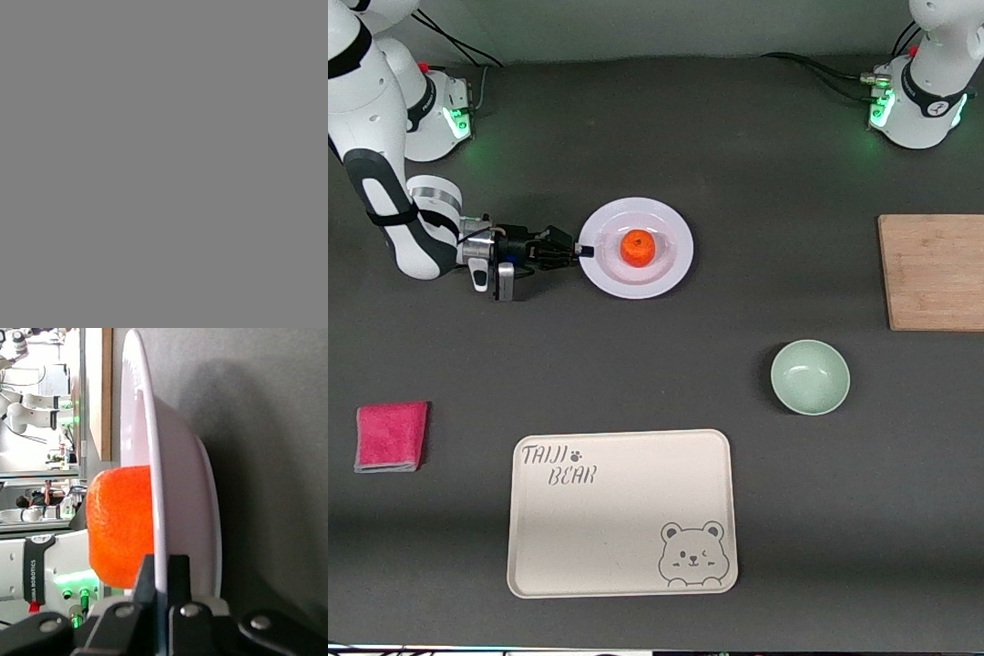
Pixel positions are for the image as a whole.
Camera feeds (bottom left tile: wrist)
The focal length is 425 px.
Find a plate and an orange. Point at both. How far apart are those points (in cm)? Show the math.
Plate: pixel (185, 490), depth: about 16.6 cm
Orange: pixel (119, 525), depth: about 20.1 cm
Difference across the image: about 3.8 cm
Depth difference = 20.1 - 16.6 = 3.5 cm
Distance = sqrt(difference across the image^2 + depth difference^2) = sqrt(3.8^2 + 3.5^2) = 5.2 cm
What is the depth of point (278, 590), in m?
0.152
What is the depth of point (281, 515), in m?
0.150
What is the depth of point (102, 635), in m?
0.108
